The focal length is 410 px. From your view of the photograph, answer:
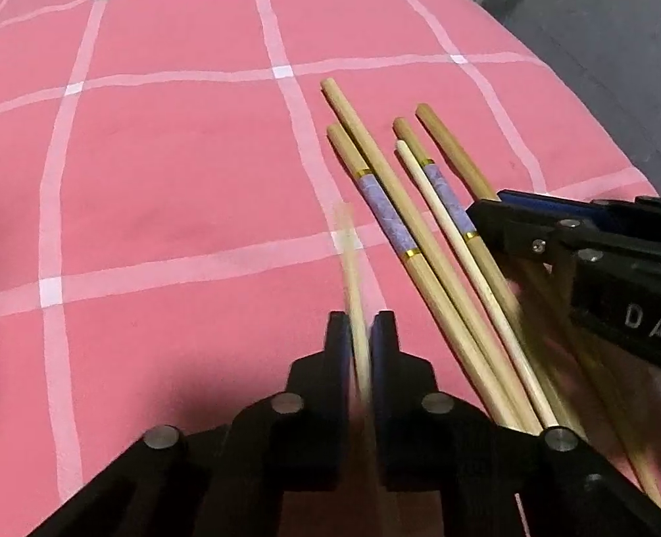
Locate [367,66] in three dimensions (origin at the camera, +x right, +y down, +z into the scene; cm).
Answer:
(1.9, -10.6, 19.4)

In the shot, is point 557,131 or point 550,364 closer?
point 550,364

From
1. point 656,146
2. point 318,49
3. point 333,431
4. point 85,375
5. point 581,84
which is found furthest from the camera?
point 581,84

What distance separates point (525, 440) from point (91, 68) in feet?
0.75

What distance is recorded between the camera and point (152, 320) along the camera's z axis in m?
0.12

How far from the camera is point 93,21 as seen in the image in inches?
6.97

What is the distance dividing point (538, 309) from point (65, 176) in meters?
0.19

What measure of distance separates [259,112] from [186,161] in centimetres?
4.2

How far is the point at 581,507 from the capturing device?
0.05 metres

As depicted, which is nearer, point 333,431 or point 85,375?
point 333,431

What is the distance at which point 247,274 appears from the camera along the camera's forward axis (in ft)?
0.43

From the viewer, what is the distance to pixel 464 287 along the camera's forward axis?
0.444ft

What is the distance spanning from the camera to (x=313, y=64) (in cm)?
18.9

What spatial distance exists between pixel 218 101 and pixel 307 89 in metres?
0.04

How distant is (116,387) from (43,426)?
0.03 m

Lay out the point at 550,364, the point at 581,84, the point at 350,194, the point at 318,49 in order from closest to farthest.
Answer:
the point at 550,364
the point at 350,194
the point at 318,49
the point at 581,84

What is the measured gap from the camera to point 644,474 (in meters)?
0.10

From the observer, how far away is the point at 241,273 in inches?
5.17

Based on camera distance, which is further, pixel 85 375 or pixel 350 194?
pixel 350 194

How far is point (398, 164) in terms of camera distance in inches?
6.49

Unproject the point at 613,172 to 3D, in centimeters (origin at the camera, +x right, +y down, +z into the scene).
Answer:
(16.8, -5.3, 19.1)

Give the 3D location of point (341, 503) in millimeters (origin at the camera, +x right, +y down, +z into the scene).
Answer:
(2, 67, 101)

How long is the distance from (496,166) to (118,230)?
165mm
